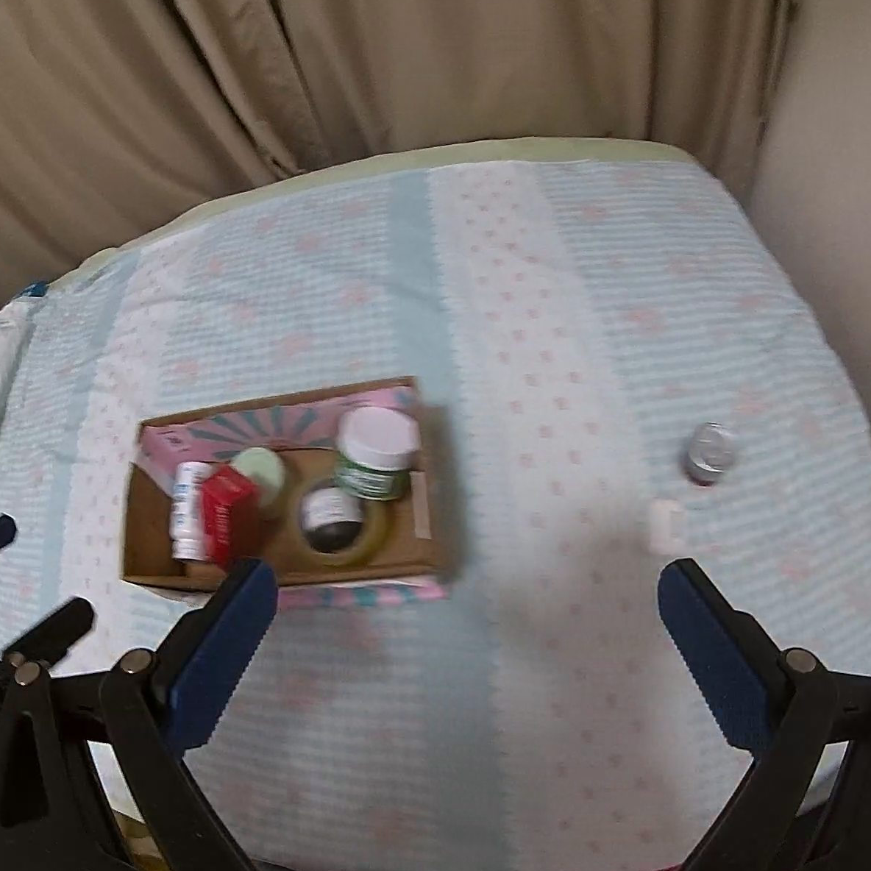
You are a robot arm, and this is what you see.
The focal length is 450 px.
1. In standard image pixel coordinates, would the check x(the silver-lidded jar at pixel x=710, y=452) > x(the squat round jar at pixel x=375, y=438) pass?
Yes
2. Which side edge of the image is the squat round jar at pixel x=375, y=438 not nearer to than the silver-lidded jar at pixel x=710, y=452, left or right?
Right
